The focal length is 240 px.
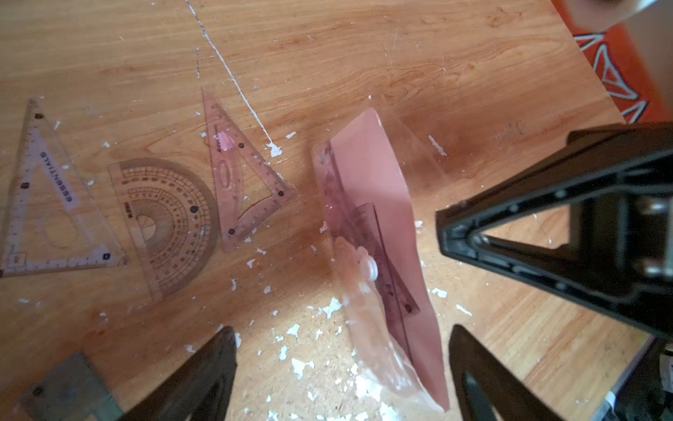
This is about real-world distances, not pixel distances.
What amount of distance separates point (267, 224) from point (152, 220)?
0.080 meters

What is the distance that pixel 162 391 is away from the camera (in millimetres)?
64

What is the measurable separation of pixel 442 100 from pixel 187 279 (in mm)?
307

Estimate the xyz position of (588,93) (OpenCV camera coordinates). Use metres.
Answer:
(0.396, -0.164, 0.375)

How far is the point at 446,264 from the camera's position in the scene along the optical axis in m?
0.229

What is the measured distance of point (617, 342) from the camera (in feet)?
0.871

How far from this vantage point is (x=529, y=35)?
36.8 cm

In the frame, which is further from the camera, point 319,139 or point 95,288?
point 319,139

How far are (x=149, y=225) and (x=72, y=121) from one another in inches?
3.61

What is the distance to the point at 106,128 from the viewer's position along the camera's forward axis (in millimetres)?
177

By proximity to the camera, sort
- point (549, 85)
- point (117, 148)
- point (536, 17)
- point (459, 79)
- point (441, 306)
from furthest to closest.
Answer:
point (536, 17) > point (549, 85) > point (459, 79) > point (441, 306) > point (117, 148)

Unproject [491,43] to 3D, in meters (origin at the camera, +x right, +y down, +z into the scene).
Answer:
(0.215, -0.213, 0.335)

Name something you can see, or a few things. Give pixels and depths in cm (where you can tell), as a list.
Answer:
- clear pouch (368, 182)
- protractor (171, 222): 17.3 cm

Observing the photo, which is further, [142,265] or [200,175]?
[200,175]

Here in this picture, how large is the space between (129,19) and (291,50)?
136 mm

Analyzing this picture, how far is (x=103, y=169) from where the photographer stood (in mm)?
170

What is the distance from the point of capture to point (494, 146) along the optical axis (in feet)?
0.940

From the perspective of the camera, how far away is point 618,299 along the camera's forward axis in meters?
0.093
